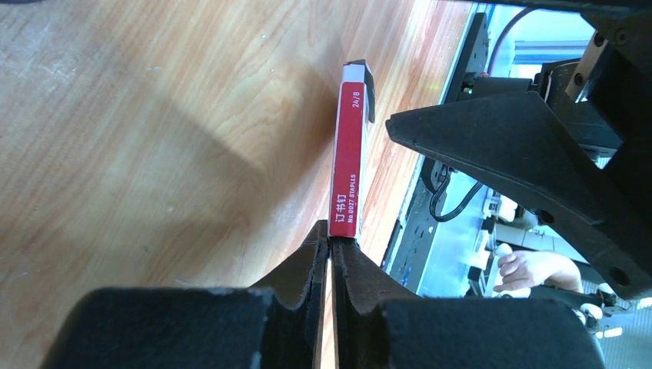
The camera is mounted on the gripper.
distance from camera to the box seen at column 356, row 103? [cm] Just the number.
13.7
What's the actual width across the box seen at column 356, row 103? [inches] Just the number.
0.5
